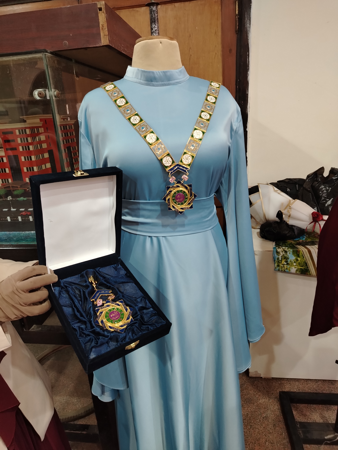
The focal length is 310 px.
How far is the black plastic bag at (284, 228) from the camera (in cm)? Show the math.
Opposite edges: (259, 229), (305, 229)
Actual size ≈ 23.7 cm
Size in the image = 305 - 259 = 46 px
Distance from the camera = focal length · actual size / size in the image = 310 · 23.7 / 46 = 159.7 cm
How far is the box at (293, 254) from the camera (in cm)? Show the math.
Opposite edges: (272, 251), (317, 251)
Actual size ≈ 22.1 cm
Size in the image = 317 - 272 = 45 px
Distance from the camera = focal length · actual size / size in the image = 310 · 22.1 / 45 = 152.2 cm
